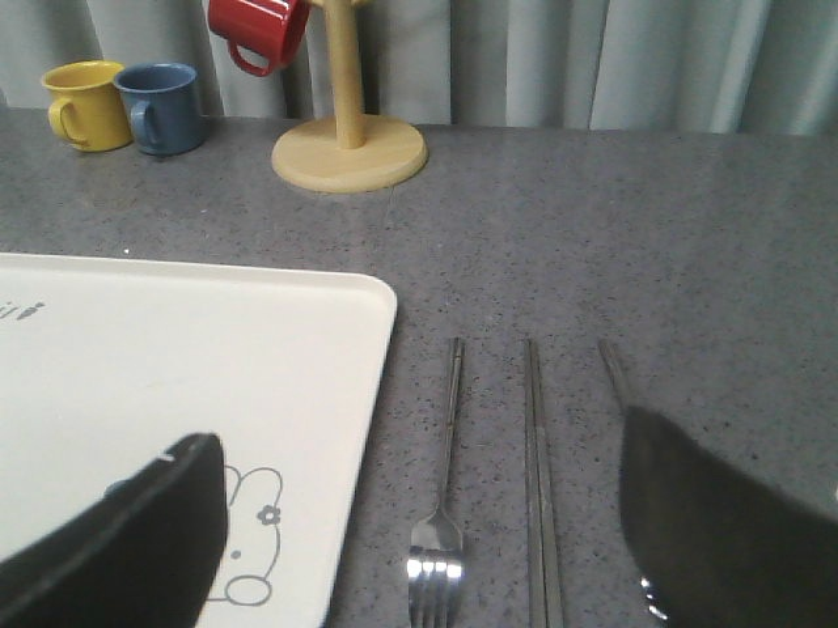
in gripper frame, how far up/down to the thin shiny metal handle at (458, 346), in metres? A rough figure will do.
0.10m down
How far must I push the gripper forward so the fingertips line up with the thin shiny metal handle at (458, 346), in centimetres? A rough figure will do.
About 28cm
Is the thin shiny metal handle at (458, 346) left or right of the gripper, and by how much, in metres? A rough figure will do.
0.02m to the right
